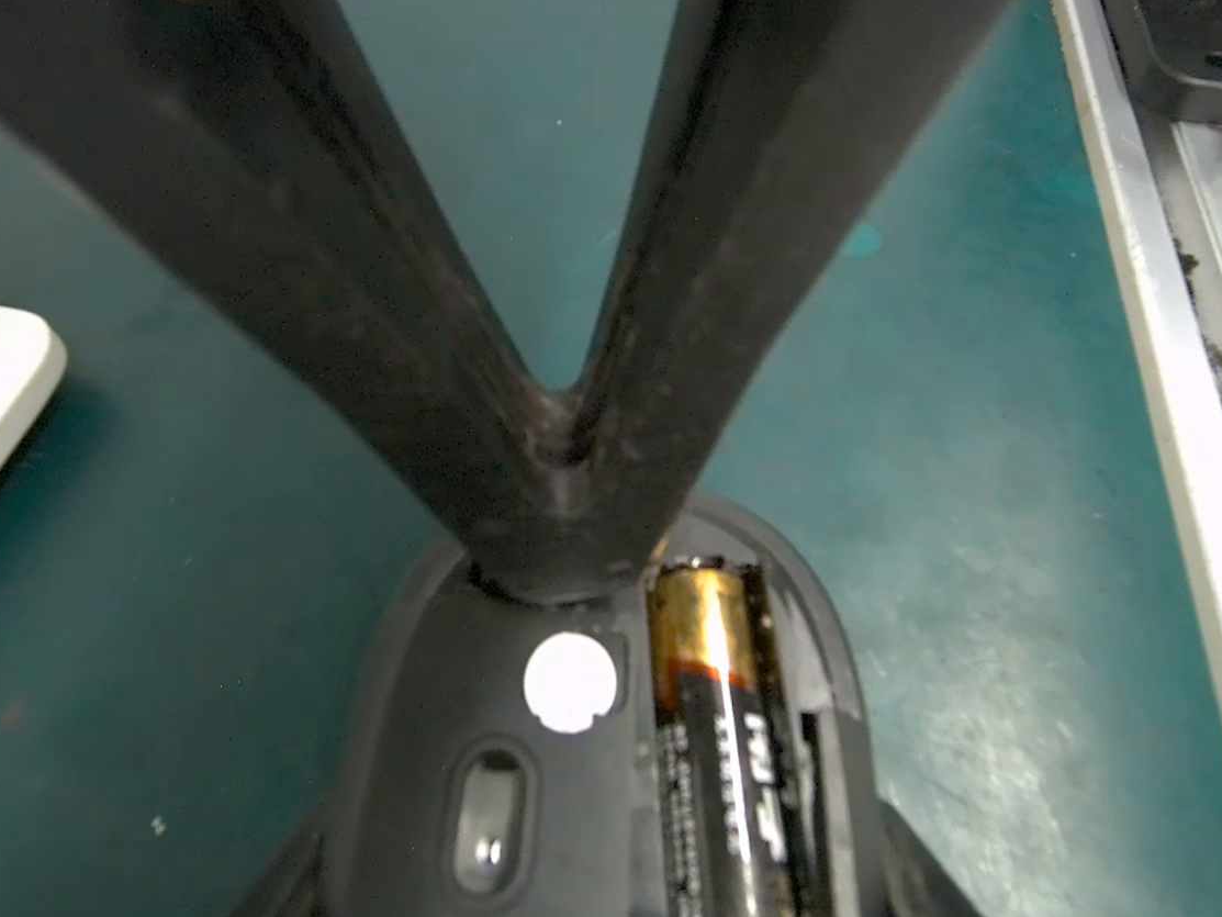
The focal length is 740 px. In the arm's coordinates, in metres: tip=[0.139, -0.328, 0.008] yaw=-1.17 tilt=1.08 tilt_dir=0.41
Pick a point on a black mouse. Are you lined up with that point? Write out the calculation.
Black mouse: pixel (544, 813)
Going straight down, the gripper lands at: (606, 843)
Error right in the picture: about -0.006 m
Error up in the picture: about -0.001 m
Picture right, in the arm's axes = (cos(yaw), sin(yaw)) = (cos(-1.17), sin(-1.17)) = (0.390, -0.921)
Picture up, in the arm's axes = (-sin(yaw), cos(yaw)) = (0.921, 0.390)
Move = error right * picture right + error up * picture up = -0.006 * (0.390, -0.921) + (-0.001) * (0.921, 0.390) = (-0.003, 0.005) m
Target = tip + move = (0.139, -0.328) + (-0.003, 0.005) = (0.136, -0.323) m
Length of the move = sqrt((-0.003)^2 + 0.005^2) = 0.006 m
Lined up (within 0.02 m)? 0.006 < 0.02, so yes
